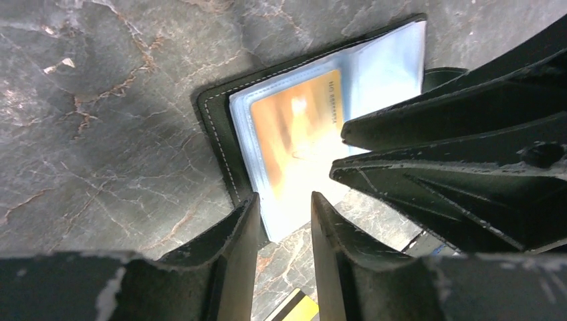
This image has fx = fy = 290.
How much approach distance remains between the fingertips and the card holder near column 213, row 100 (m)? approx. 0.023 meters
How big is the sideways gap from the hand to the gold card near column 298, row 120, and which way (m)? 0.008 meters right
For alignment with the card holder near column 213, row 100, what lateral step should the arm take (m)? 0.031 meters left
